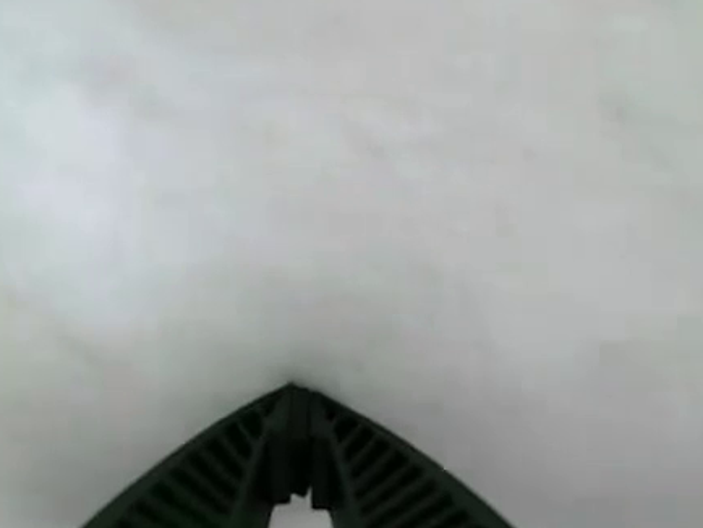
**Range to pixel (89, 391) (inches)? Leave out the unit.**
6.1

**Distance between pixel (410, 297) and pixel (172, 209) please
Use inches. Leave out the unit.**
2.0

**So how far away from us is pixel (172, 209) in this picture (inches)? Leave out the unit.**
5.7

**Pixel (5, 73) farther than pixel (420, 520) by (inches)? Leave out the unit.**
1.5

**Pixel (5, 73) and pixel (420, 520): distance (inches)? Leave out the unit.**
4.2

